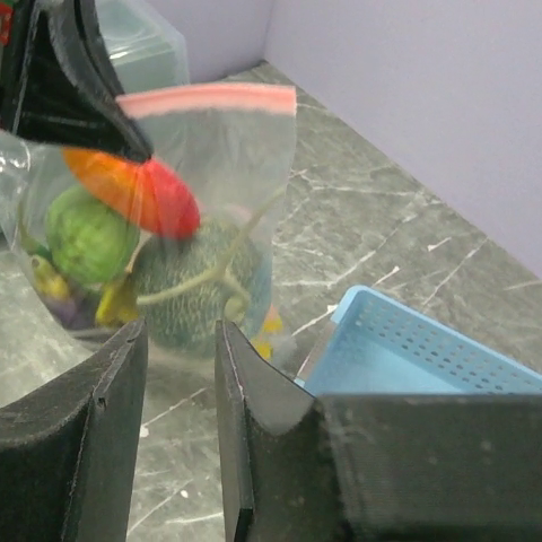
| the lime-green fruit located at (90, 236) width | 7 cm |
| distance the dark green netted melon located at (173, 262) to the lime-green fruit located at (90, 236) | 6 cm |
